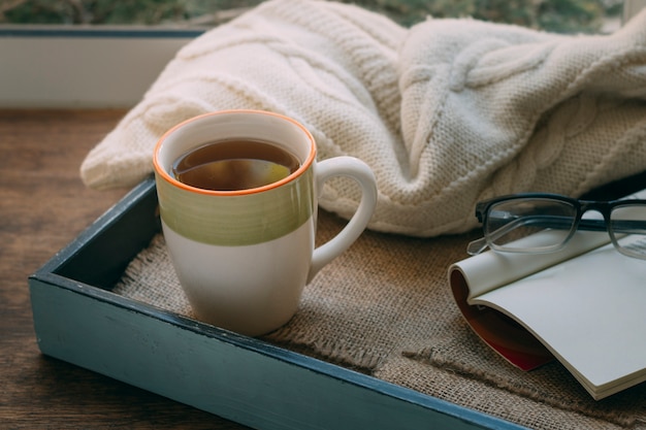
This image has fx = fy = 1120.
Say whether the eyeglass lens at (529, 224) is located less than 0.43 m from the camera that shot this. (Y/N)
N
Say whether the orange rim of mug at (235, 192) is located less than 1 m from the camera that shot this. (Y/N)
Y
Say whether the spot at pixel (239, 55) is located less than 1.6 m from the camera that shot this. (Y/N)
Y
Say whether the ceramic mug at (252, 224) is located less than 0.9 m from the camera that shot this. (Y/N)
Y
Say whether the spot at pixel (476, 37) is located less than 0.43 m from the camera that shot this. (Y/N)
N
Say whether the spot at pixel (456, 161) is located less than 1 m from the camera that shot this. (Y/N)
Y
